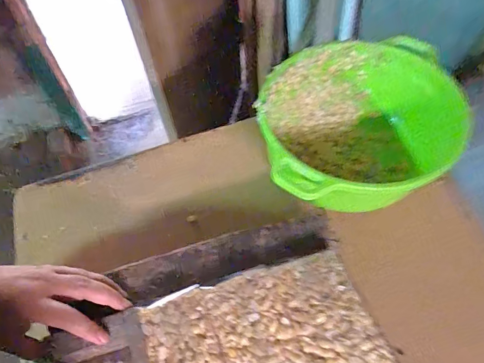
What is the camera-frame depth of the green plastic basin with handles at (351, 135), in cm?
41.4
